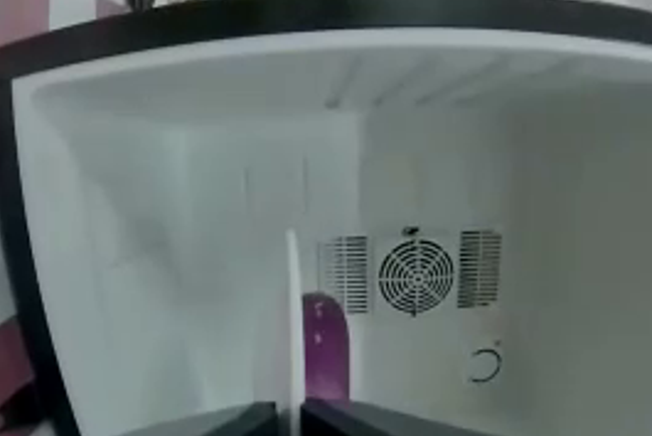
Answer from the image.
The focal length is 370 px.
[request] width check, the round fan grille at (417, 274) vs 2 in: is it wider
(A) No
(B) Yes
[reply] B
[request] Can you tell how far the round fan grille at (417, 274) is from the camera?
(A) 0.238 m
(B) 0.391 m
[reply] B
